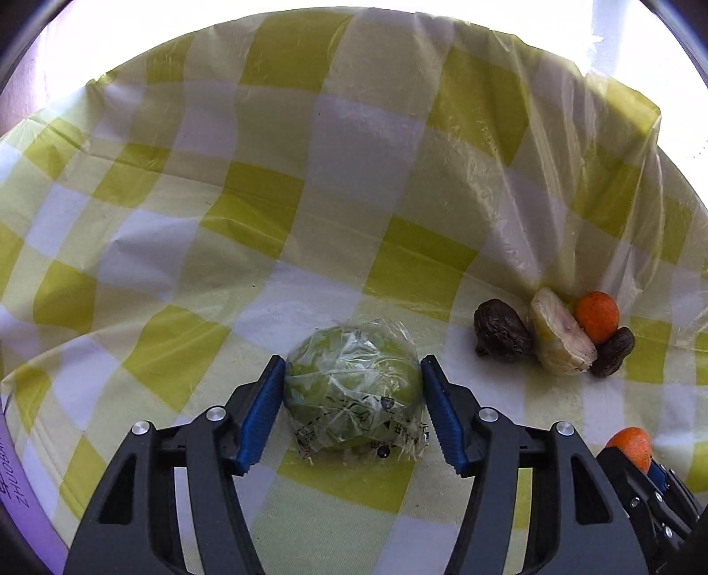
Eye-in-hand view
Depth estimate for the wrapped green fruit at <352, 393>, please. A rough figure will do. Close to 9 cm.
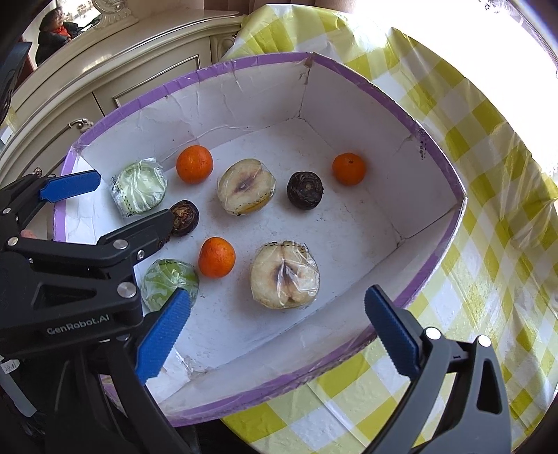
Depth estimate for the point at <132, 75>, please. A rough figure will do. Close to 26 cm.
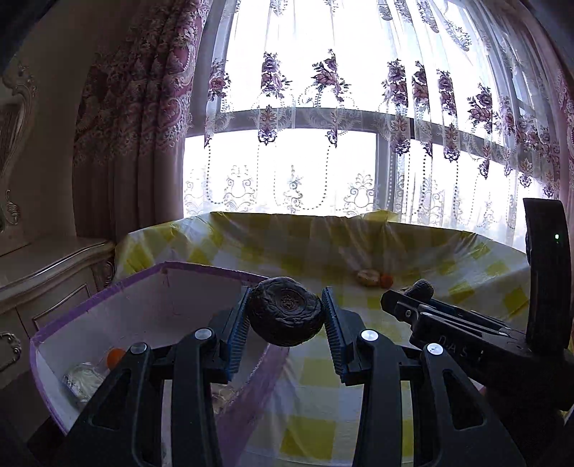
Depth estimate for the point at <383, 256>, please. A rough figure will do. Close to 58 cm.
